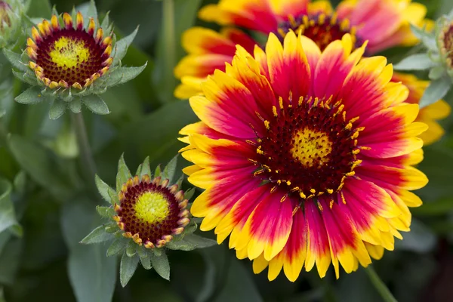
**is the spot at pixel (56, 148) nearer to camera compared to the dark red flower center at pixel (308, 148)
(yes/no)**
no

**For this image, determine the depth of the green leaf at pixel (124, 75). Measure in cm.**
roughly 28.4 cm

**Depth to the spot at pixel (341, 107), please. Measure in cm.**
roughly 29.7 cm

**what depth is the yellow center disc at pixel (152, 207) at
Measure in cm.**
roughly 27.5 cm

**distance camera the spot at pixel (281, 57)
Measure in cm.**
roughly 29.4 cm

